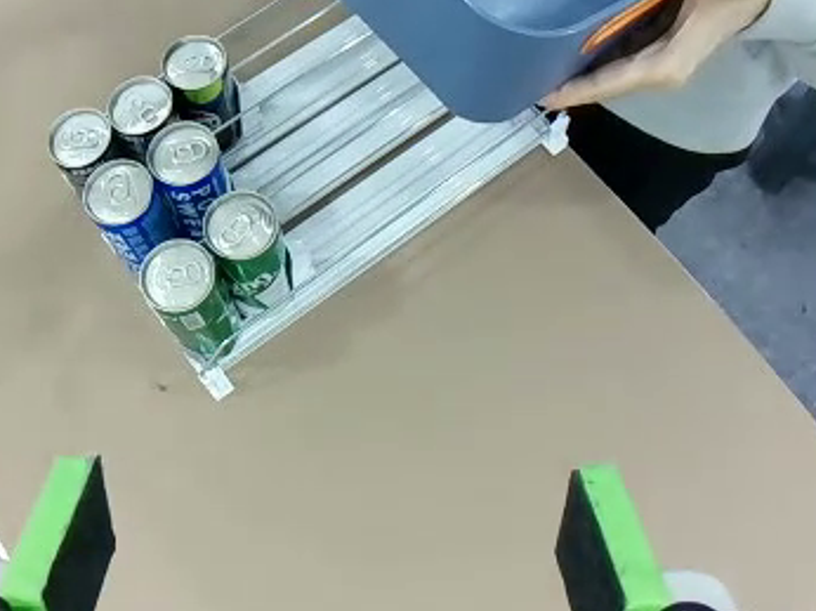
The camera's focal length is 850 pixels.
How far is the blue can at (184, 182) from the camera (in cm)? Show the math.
Real span ≈ 4.5 cm
Edges: (164, 192), (222, 166)
Span in the image = sqrt((222 - 164)^2 + (192 - 166)^2) = 64 px
Distance from the camera = focal length * real span / span in the image = 850 * 4.5 / 64 = 59.8 cm
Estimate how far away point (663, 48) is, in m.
0.440
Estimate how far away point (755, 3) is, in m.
0.423
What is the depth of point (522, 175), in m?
0.728
